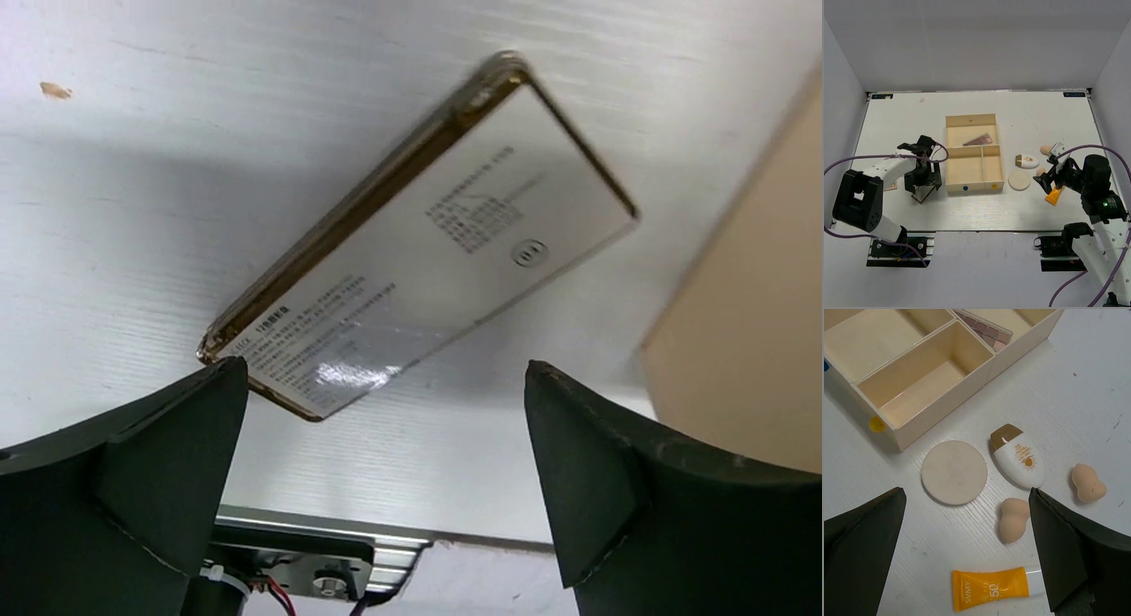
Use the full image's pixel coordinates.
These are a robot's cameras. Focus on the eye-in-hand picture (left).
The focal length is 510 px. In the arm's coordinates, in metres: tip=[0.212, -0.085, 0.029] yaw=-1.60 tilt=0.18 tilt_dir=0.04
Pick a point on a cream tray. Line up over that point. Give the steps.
Cream tray: at (745, 321)
Going straight down, the gripper lands at: (385, 330)
Offset right in the image ~ 0.085 m
Offset up in the image ~ 0.033 m
Image right, in the arm's axes = (cos(yaw), sin(yaw)) = (cos(-1.60), sin(-1.60)) = (-0.029, -1.000)
Image up, in the arm's axes = (-sin(yaw), cos(yaw)) = (1.000, -0.029)
Move = offset right * image right + offset up * image up = 0.085 * (-0.029, -1.000) + 0.033 * (1.000, -0.029) = (0.031, -0.086) m
New position = tip + move = (0.212, -0.085) + (0.031, -0.086) = (0.243, -0.171) m
Distance to move = sqrt(0.031**2 + (-0.086)**2) = 0.091 m
Already lined up (within 0.02 m)? 0.091 >= 0.02, so no
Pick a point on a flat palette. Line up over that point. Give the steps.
Flat palette: at (424, 244)
Going straight down, the gripper lands at: (385, 330)
Offset right in the image ~ 0.012 m
Offset up in the image ~ 0.035 m
Image right, in the arm's axes = (cos(yaw), sin(yaw)) = (cos(-1.60), sin(-1.60)) = (-0.029, -1.000)
Image up, in the arm's axes = (-sin(yaw), cos(yaw)) = (1.000, -0.029)
Move = offset right * image right + offset up * image up = 0.012 * (-0.029, -1.000) + 0.035 * (1.000, -0.029) = (0.035, -0.013) m
New position = tip + move = (0.212, -0.085) + (0.035, -0.013) = (0.247, -0.098) m
Distance to move = sqrt(0.035**2 + (-0.013)**2) = 0.037 m
Already lined up (within 0.02 m)? 0.037 >= 0.02, so no
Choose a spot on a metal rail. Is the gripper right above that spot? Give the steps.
Metal rail: at (295, 565)
Going straight down, the gripper lands at: (385, 330)
Offset right in the image ~ -0.057 m
Offset up in the image ~ -0.192 m
Image right, in the arm's axes = (cos(yaw), sin(yaw)) = (cos(-1.60), sin(-1.60)) = (-0.029, -1.000)
Image up, in the arm's axes = (-sin(yaw), cos(yaw)) = (1.000, -0.029)
Move = offset right * image right + offset up * image up = -0.057 * (-0.029, -1.000) + (-0.192) * (1.000, -0.029) = (-0.190, 0.063) m
New position = tip + move = (0.212, -0.085) + (-0.190, 0.063) = (0.022, -0.022) m
Distance to move = sqrt((-0.190)**2 + 0.063**2) = 0.200 m
Lined up (within 0.02 m)? 0.200 >= 0.02, so no
